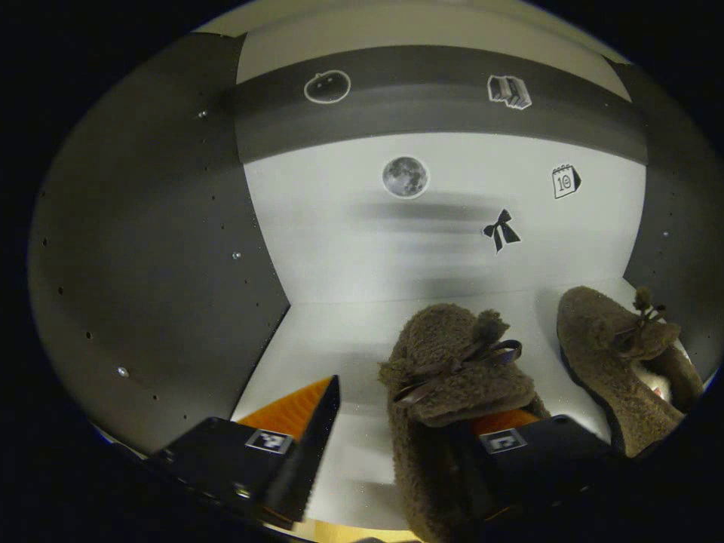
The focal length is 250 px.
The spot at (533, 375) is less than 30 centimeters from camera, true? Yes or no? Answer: yes
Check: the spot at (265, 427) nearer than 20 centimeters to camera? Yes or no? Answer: yes
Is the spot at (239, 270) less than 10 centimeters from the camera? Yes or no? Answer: no
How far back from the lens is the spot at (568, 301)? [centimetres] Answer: 15.3 centimeters or so.
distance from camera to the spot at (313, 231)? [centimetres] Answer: About 24.0 centimeters from the camera.
